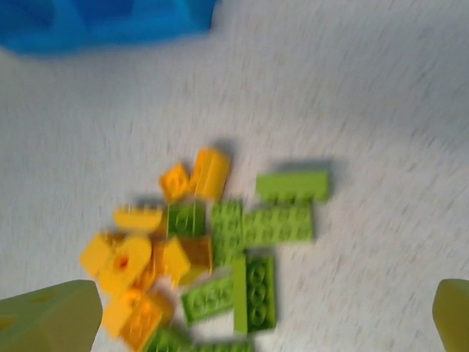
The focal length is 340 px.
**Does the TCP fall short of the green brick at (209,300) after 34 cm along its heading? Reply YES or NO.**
NO

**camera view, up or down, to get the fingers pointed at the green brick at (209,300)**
down

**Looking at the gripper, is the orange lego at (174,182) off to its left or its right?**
left

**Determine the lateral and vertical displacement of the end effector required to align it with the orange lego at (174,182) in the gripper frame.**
9.5 cm left, 9.9 cm down

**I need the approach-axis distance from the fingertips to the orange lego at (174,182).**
approx. 25.1 cm

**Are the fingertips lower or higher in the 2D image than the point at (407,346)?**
higher

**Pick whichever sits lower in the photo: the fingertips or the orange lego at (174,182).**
the fingertips

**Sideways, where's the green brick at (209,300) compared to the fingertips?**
5.1 cm left

